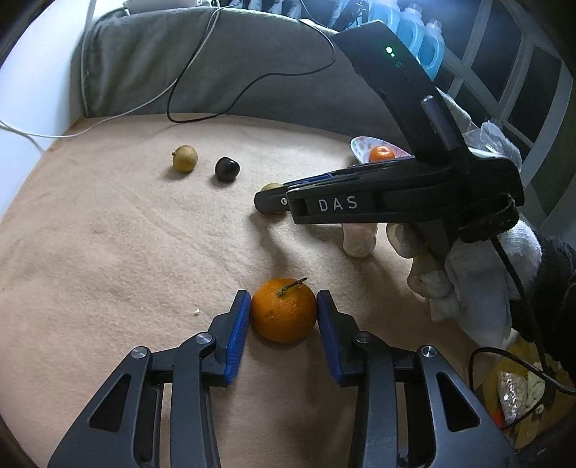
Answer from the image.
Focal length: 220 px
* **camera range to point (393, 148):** 335 mm.
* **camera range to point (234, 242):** 160 mm.
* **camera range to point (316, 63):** 268 mm.
